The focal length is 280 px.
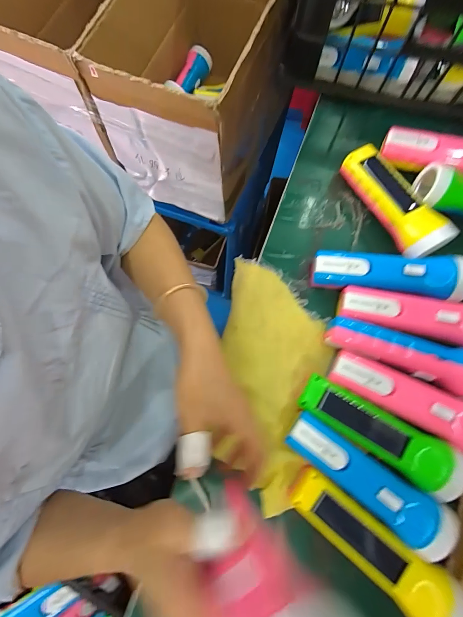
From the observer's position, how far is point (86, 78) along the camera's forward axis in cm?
36.6

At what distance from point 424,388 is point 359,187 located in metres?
0.259

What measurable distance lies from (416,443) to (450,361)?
0.091 m

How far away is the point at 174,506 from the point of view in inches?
7.90

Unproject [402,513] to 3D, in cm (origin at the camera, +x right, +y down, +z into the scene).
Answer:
(16.0, 19.6, 27.8)

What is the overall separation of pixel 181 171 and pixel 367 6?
31.1 centimetres

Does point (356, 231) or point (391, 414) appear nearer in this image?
point (391, 414)

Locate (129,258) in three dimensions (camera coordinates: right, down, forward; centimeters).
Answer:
(-12.9, -6.1, 33.7)

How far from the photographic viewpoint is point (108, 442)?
15.49 inches

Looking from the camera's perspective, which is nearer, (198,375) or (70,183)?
(70,183)

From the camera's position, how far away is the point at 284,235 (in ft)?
1.280

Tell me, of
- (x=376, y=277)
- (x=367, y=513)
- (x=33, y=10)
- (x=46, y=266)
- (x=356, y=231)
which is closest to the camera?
(x=46, y=266)

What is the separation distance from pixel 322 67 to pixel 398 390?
0.448m

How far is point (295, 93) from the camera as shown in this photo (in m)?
1.104

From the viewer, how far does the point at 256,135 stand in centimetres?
49.0

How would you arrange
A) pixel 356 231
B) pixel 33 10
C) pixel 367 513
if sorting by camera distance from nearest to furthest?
pixel 367 513 < pixel 356 231 < pixel 33 10

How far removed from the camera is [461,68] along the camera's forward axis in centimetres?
37.7

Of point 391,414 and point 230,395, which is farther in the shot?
point 391,414

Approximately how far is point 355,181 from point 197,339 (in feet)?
1.013

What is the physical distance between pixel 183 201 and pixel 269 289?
0.301 metres

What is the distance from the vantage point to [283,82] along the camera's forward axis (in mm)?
454

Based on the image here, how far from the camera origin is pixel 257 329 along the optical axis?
35.6cm

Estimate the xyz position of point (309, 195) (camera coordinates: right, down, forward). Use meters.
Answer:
(0.105, -0.157, 0.399)
